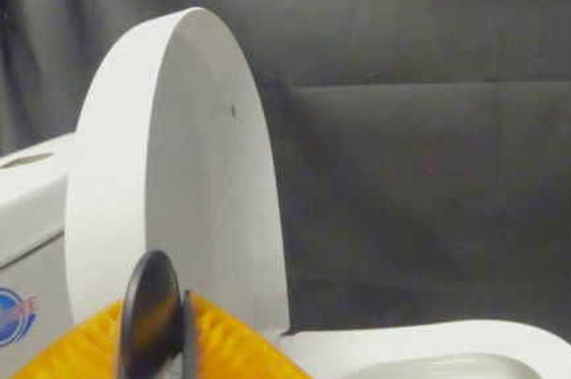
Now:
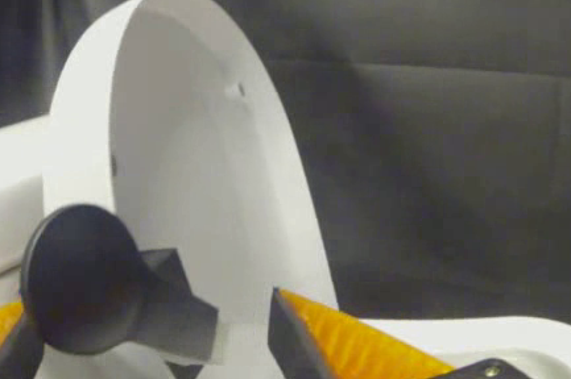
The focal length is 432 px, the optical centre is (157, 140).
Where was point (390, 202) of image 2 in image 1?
[339, 217]
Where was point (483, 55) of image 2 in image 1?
[419, 69]
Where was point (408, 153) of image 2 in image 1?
[350, 170]
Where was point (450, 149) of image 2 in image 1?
[392, 163]
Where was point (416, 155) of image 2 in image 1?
[359, 172]
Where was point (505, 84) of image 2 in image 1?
[444, 96]
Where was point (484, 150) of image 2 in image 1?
[428, 161]
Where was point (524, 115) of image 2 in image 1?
[466, 123]
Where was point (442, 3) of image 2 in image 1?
[374, 21]
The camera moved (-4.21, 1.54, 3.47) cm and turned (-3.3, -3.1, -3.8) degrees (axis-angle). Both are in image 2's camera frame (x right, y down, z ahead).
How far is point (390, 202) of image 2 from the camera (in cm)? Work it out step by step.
In image 1: (339, 217)
Lens distortion: too large to triangulate
Depth ~ 56.8 cm
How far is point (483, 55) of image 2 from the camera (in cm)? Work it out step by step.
In image 1: (419, 69)
Lens distortion: too large to triangulate
Depth ~ 45.0 cm
